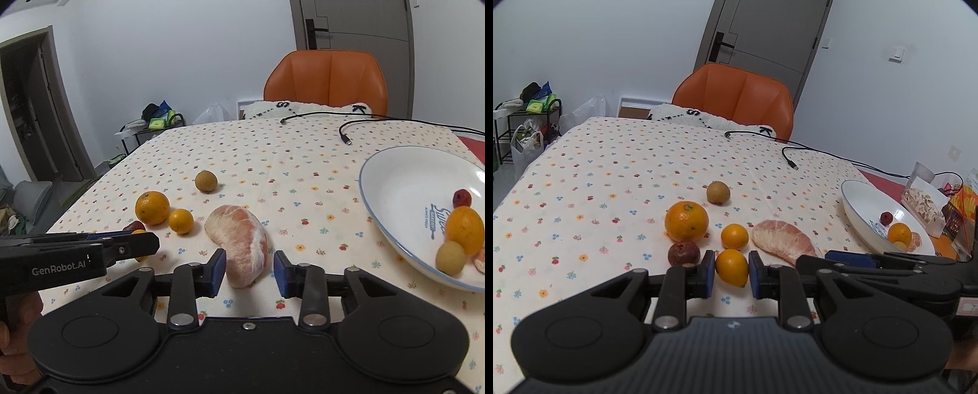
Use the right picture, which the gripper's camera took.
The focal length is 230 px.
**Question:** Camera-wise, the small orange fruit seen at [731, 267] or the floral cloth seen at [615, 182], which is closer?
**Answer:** the small orange fruit

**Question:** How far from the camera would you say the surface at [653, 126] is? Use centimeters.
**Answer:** 42.8cm

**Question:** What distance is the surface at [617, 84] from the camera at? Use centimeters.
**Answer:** 131.8cm

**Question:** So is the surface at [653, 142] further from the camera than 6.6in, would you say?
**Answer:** yes

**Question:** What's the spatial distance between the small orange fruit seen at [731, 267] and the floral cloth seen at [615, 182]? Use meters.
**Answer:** 0.185m

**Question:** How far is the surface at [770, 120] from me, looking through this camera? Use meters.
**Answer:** 0.828m

